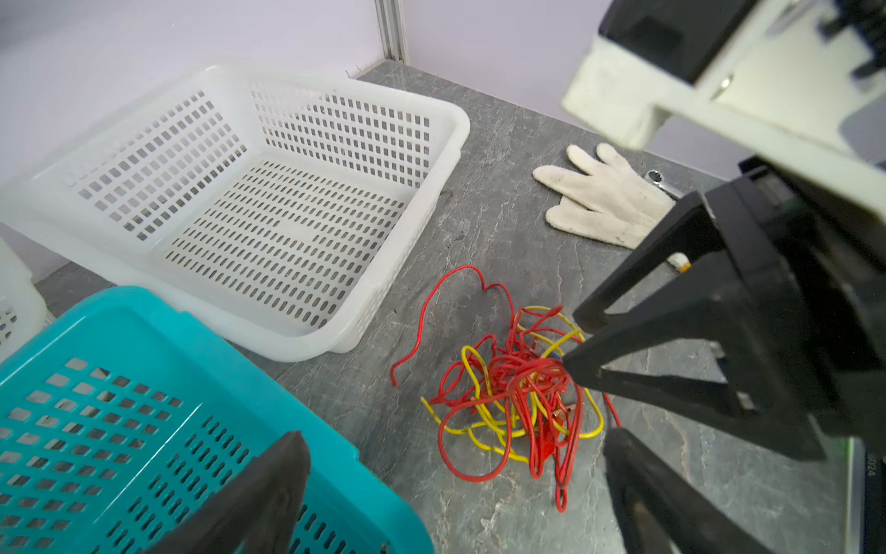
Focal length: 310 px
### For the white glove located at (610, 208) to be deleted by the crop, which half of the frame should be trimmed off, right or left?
Right.

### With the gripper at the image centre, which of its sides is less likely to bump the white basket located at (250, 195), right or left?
Right.

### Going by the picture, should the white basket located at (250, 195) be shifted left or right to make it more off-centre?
Left.

